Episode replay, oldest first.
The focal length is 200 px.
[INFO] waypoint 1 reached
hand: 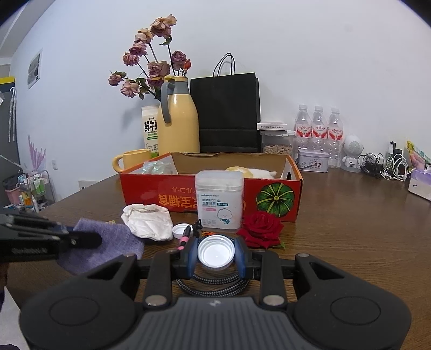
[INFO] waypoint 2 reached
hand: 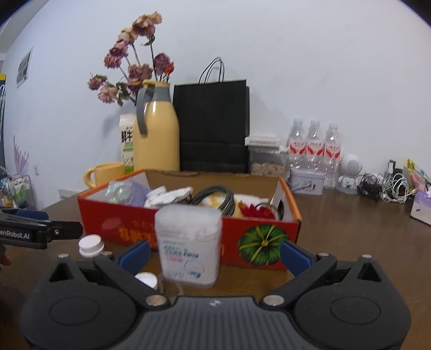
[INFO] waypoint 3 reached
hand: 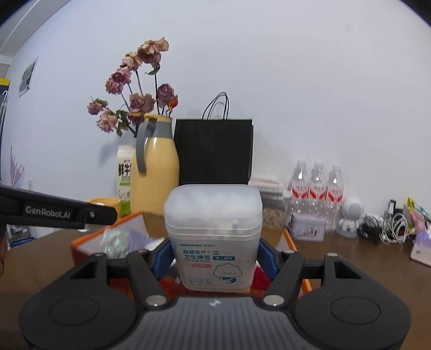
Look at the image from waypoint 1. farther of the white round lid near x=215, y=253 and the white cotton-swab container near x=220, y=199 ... white cotton-swab container
